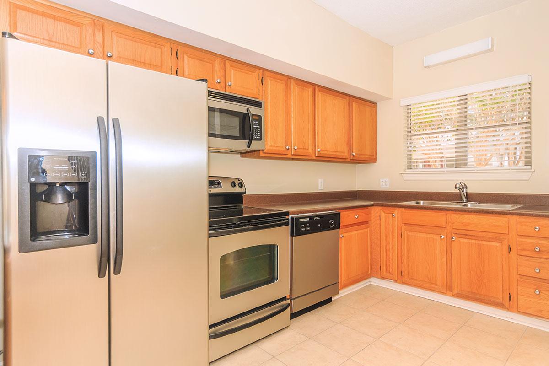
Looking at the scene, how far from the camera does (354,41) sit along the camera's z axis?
3.24 metres

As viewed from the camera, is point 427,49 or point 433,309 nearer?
point 433,309

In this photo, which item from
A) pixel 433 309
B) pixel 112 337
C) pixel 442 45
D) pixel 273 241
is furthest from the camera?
pixel 442 45

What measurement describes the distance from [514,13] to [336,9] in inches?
66.3

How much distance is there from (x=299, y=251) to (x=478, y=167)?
2126 millimetres

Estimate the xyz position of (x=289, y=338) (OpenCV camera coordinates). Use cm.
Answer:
(11, 115, 223)

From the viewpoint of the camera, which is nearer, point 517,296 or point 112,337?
point 112,337

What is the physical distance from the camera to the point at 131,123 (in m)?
1.48

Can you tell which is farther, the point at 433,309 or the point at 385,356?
the point at 433,309

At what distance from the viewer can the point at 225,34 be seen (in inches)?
83.7

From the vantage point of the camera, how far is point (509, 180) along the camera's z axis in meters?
2.94

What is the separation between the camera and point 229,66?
2400 millimetres

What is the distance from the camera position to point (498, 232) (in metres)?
2.49

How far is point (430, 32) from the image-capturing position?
3.36 meters

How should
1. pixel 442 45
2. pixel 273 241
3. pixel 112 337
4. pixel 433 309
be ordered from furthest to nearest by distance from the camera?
pixel 442 45
pixel 433 309
pixel 273 241
pixel 112 337

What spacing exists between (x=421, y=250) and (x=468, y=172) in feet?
3.28

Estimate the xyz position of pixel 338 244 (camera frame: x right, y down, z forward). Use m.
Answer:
(0.61, 0.58, 2.86)

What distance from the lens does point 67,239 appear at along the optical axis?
130cm

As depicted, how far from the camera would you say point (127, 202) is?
1460 mm

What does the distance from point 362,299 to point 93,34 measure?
9.87 ft

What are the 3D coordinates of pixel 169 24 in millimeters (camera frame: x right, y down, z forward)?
(-653, -987, 1890)

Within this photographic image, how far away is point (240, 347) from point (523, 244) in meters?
2.29

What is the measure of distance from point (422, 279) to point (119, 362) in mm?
2665
